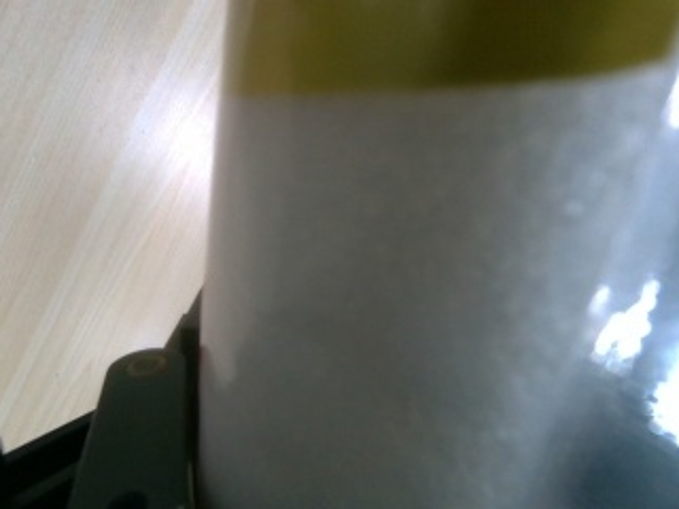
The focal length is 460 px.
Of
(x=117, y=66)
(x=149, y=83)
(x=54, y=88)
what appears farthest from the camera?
(x=149, y=83)

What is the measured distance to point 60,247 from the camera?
220 millimetres

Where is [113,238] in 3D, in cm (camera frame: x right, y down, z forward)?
(-13.0, -0.9, 25.8)

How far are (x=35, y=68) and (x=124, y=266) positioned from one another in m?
0.140

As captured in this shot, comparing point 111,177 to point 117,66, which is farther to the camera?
point 111,177

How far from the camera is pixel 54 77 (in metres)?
0.175

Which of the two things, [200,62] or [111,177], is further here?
[200,62]

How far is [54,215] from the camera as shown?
0.679ft

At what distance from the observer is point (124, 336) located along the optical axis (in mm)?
317

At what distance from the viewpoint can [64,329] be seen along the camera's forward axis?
25.2 centimetres

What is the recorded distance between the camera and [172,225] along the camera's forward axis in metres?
0.315

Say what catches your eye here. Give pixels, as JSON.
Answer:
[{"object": "bag", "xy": [455, 276]}]

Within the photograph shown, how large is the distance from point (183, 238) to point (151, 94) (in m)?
0.128

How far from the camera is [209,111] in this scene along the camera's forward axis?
0.293 metres

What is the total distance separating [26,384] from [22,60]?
17.4 centimetres

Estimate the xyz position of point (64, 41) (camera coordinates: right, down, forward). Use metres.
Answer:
(-0.108, -0.084, 0.173)

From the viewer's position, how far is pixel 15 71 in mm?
159

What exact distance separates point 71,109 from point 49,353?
0.141 m
